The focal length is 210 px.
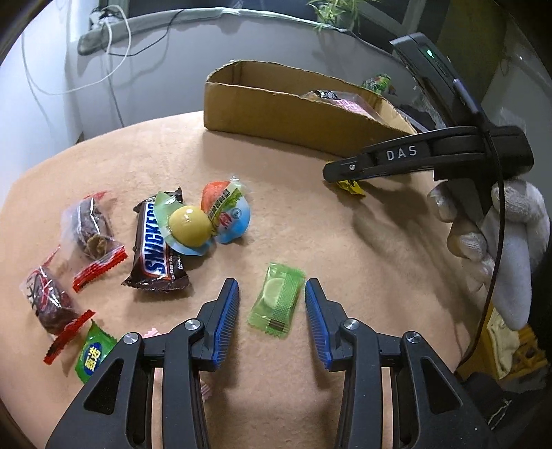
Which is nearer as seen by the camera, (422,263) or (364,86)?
(422,263)

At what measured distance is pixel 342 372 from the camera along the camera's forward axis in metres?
0.104

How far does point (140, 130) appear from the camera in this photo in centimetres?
21.1

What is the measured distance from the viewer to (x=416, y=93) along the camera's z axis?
0.843m

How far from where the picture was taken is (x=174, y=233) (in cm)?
11.9

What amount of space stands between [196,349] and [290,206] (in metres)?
0.133

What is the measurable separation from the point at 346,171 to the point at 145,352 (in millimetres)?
181

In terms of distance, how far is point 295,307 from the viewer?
126 mm

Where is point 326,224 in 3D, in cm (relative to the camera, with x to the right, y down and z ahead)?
(4.5, -0.4, 17.1)

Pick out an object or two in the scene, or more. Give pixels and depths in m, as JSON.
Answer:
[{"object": "box", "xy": [276, 107], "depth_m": 0.190}, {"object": "light green candy", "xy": [277, 299], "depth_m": 0.122}]

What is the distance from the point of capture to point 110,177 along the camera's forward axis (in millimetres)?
161

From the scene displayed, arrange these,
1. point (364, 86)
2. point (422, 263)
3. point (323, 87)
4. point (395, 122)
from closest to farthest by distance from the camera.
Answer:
point (422, 263) → point (395, 122) → point (323, 87) → point (364, 86)

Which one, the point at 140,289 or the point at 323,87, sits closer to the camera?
the point at 140,289

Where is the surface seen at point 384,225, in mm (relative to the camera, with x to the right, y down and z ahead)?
(108, -4, 184)

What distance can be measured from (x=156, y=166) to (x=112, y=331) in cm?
15.1

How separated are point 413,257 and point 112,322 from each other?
0.246 m

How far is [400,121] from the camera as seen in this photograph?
23.8 centimetres

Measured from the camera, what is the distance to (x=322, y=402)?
0.091 metres
